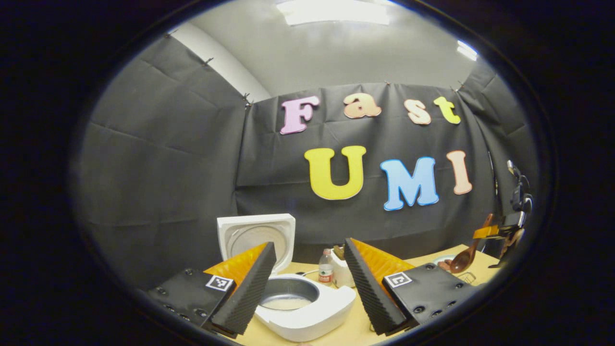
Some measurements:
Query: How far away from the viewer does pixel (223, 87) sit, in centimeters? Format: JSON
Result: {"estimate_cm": 91.8}
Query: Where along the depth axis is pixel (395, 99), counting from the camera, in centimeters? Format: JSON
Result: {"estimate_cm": 84.1}
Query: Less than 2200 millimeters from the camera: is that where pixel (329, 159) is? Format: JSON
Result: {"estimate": true}
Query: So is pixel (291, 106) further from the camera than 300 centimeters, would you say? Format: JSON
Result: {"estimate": false}
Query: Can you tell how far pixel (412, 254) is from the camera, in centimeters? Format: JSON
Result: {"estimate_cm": 63.9}
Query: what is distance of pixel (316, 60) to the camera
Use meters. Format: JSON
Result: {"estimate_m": 1.815}
